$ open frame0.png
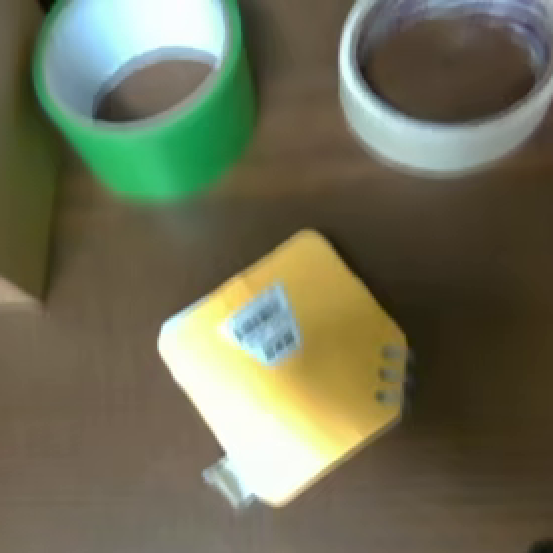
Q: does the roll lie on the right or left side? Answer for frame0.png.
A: Left.
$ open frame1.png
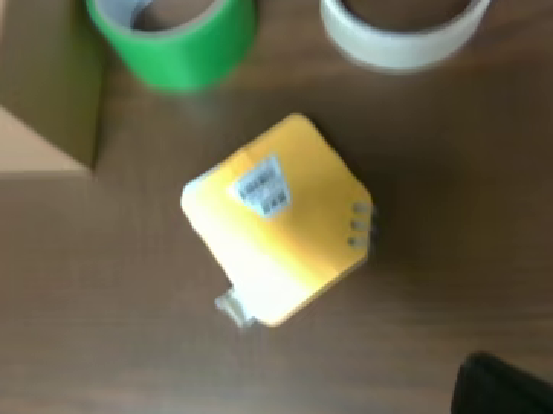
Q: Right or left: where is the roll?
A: Left.
